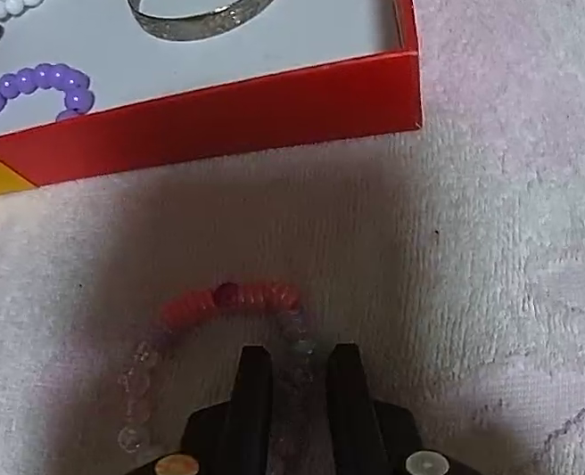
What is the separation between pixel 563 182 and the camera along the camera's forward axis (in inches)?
5.13

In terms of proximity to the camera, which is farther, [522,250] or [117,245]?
[117,245]

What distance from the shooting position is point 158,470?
0.257ft

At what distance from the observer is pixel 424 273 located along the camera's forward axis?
128 mm

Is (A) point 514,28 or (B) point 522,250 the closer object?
(B) point 522,250

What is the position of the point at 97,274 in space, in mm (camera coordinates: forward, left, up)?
(150, 56, -11)

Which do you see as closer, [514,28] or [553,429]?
[553,429]

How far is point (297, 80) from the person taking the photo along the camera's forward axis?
12.7 centimetres

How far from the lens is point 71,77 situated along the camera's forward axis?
17.5cm

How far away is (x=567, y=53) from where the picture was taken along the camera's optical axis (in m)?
0.148

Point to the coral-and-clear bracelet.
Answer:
[232,301]

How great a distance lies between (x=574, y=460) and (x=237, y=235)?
10.0 centimetres

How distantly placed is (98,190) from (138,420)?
2.88 inches

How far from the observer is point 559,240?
0.124 metres

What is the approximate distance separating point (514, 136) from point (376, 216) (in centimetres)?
4.5

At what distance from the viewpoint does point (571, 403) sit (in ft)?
0.349

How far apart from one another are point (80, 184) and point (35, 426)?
7.6 centimetres

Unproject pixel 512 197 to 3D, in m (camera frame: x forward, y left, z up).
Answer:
(0.131, -0.056, 0.010)
